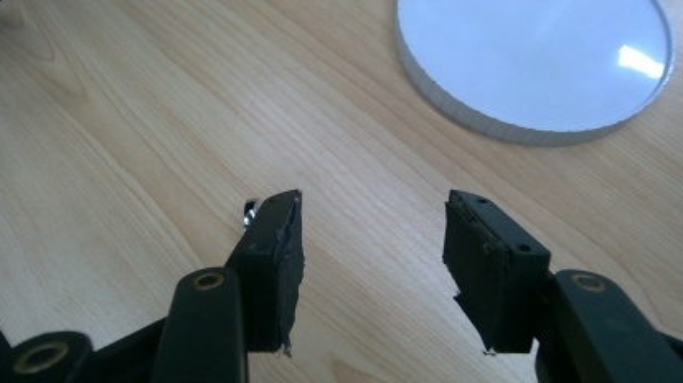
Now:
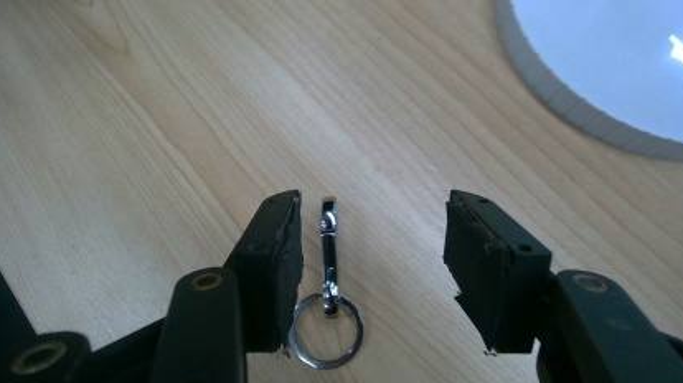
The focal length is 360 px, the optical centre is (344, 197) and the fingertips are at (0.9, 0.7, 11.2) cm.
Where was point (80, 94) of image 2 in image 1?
[43, 134]
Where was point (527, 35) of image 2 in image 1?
[414, 55]
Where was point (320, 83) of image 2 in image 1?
[249, 108]
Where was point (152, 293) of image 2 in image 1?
[109, 295]
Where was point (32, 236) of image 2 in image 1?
[2, 257]
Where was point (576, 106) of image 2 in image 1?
[459, 108]
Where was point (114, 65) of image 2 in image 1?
[73, 107]
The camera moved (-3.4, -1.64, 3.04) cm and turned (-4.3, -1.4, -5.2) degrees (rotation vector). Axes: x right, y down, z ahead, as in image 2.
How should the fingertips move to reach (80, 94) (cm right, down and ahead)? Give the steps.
In image 1: (43, 134)
Lens distortion: small
With the camera's turn undone = (43, 134) rotated by (4.3, 1.4, 5.2) degrees = (60, 80)
Shift in x = 60 - 80 = -20 px
Pixels from centre = 60 - 344 = -284 px
Depth = (focal length * move right - pixels from centre * move ahead) / shift = (360 * (-3.4) - (-284) * 3.04) / (-20) = (-1224 - (-863.36)) / (-20) = -360.64 / (-20) = 18.0 cm
Right of the camera ~ -13.4 cm
Down from the camera ~ -5.2 cm
From the fingertips = (right, down, depth) - fingertips = (-13.4, -5.2, 18.0) - (0.9, 0.7, 11.2) = (-14.3, -5.9, 6.8) cm
Between the fingers? no
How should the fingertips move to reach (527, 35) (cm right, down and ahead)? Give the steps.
In image 1: (414, 55)
Lens distortion: small
With the camera's turn undone = (414, 55) rotated by (4.3, 1.4, 5.2) degrees = (440, 30)
Shift in x = 440 - 527 = -87 px
Pixels from centre = 440 - 344 = 96 px
Depth = (focal length * move right - pixels from centre * move ahead) / shift = (360 * (-3.4) - 96 * 3.04) / (-87) = (-1224 - 291.84) / (-87) = -1515.84 / (-87) = 17.4 cm
Right of the camera = (x - centre x) * depth / focal length = (527 - 344) * 17.4 / 360 = 8.8 cm
Down from the camera = (y - centre y) * depth / focal length = (35 - 197) * 17.4 / 360 = -7.8 cm
From the fingertips = (right, down, depth) - fingertips = (8.8, -7.8, 17.4) - (0.9, 0.7, 11.2) = (7.9, -8.5, 6.2) cm
Between the fingers? no
